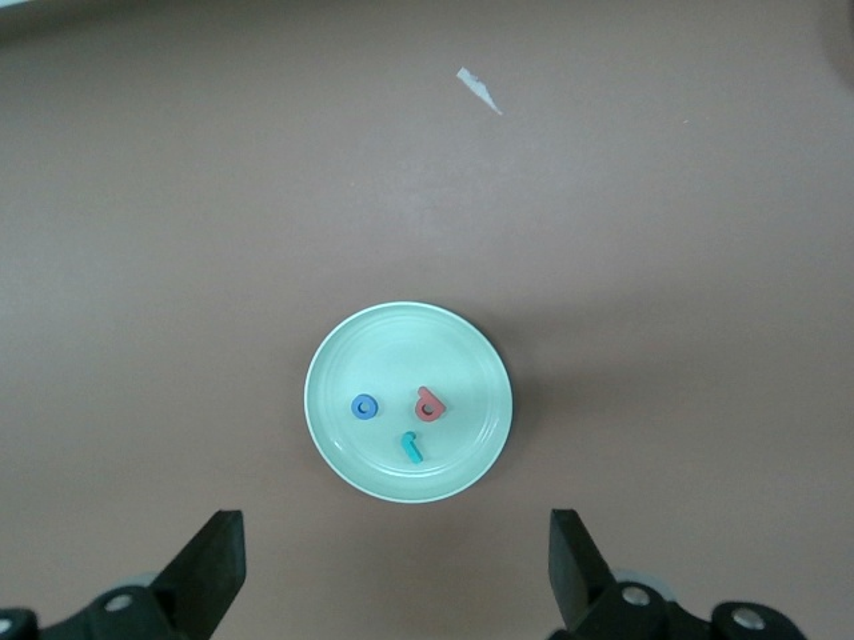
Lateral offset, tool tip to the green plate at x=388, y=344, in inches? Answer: 1.2 in to the left
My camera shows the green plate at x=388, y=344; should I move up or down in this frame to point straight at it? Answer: Up
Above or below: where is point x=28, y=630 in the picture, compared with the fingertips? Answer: Below
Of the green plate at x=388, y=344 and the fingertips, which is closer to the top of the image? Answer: The green plate at x=388, y=344
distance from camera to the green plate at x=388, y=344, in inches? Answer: 19.7 in
